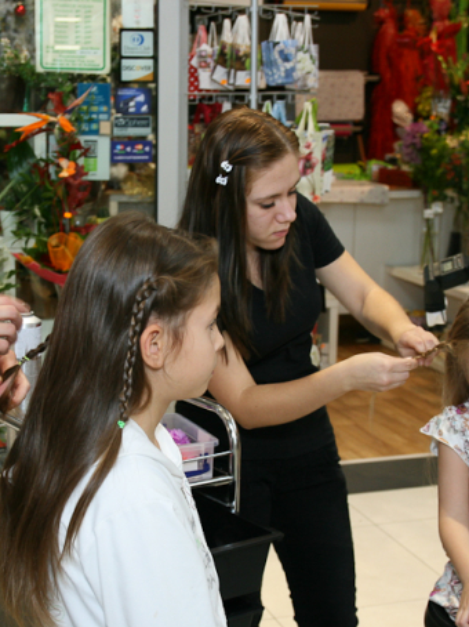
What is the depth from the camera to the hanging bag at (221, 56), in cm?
402.1
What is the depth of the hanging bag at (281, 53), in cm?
401.2
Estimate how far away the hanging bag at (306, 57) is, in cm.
404.7
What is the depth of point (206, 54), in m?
4.062
